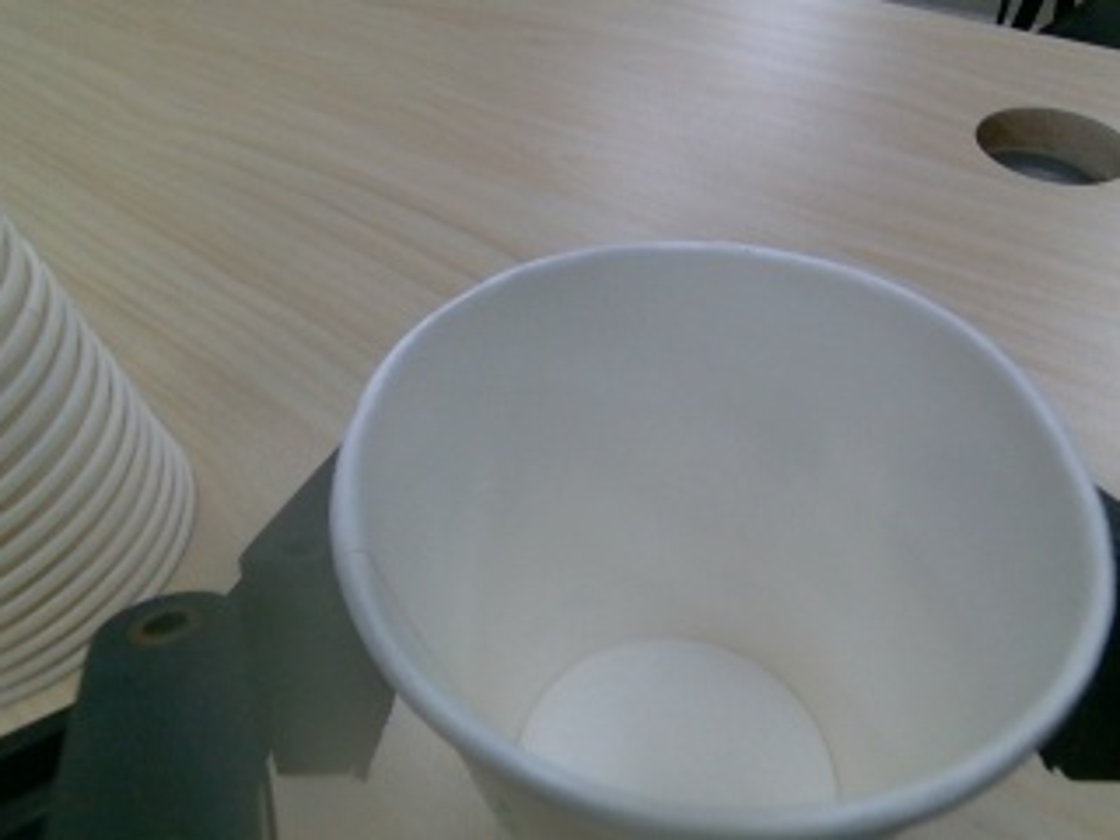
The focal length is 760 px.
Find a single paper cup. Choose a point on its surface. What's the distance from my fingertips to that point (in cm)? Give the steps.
Where the fingertips would meet: at (667, 463), depth ≈ 11.2 cm
Single paper cup: at (726, 540), depth ≈ 10.8 cm
Ahead = object depth − fingertip depth = 10.8 − 11.2 = -0.4 cm
Right of the fingertips ≈ 0.8 cm
Down from the fingertips ≈ 1.1 cm
Straight-line distance = √(ahead² + right² + down²) = √((-0.4)² + 0.8² + 1.1²) = 1.4 cm
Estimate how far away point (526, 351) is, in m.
0.09
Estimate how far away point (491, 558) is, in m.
0.09
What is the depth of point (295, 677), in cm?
6.8
